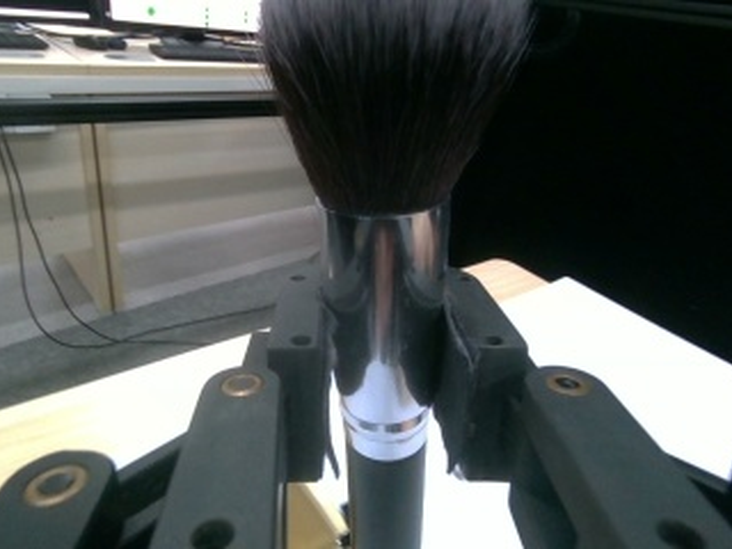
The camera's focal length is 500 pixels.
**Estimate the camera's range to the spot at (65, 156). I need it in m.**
Approx. 1.17 metres.

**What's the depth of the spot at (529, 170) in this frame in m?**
Approx. 1.37 metres.

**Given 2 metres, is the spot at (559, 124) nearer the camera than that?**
Yes.

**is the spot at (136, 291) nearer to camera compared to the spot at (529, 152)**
No.

